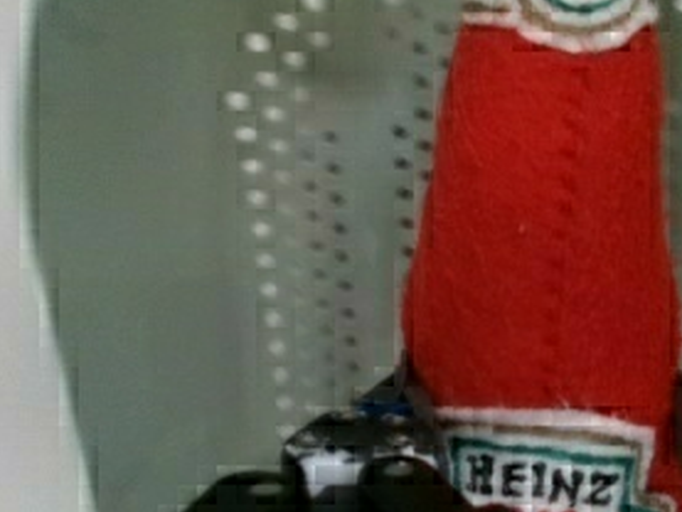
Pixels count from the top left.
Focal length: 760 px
Input: Distance of the surface at 188,75 from the lens?
Output: 7.2 in.
Input: Distance of the surface at 493,38 from the lens?
Output: 5.7 in.
Input: Distance of the surface at 528,291 from the lens?
Output: 5.6 in.
